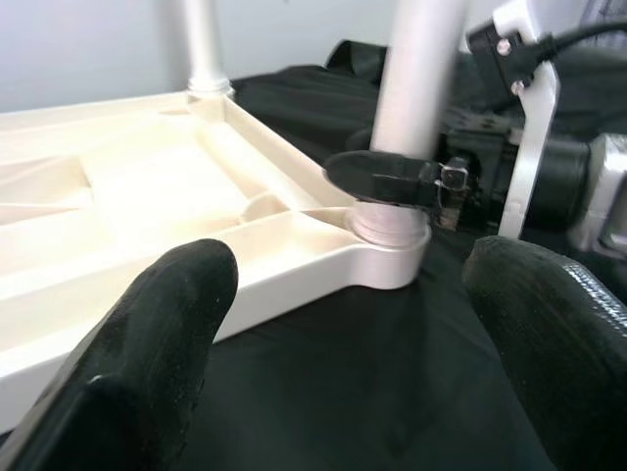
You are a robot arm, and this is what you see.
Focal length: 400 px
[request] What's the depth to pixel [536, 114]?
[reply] Approximately 0.171 m.
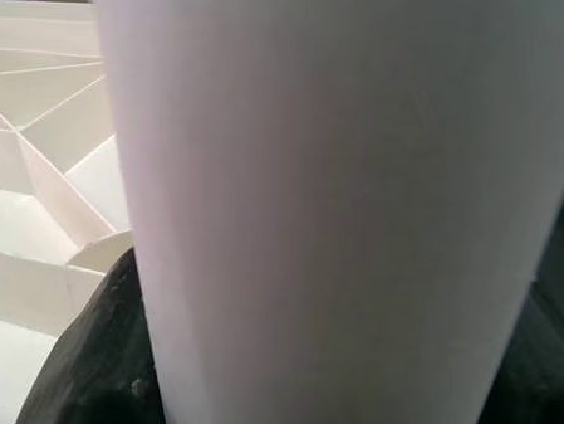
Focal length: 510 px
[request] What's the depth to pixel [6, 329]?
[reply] Approximately 0.157 m.
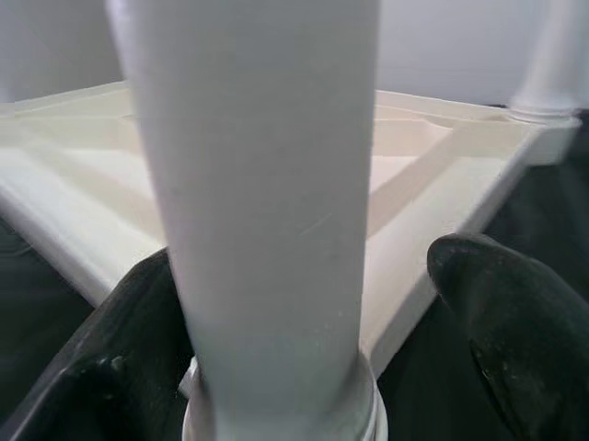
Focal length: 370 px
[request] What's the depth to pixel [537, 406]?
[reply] Approximately 0.061 m.
